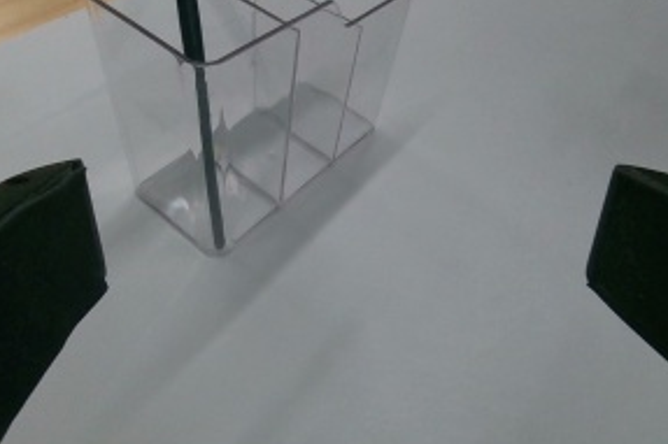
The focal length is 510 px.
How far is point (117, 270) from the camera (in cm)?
21.6
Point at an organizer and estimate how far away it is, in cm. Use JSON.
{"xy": [303, 59], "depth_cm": 18.1}
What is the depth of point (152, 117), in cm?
18.0
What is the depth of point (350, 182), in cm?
26.2
